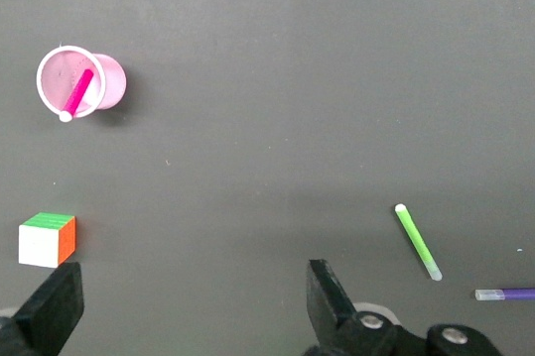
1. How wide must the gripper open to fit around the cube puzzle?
80 millimetres.
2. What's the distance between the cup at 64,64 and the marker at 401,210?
528 millimetres.
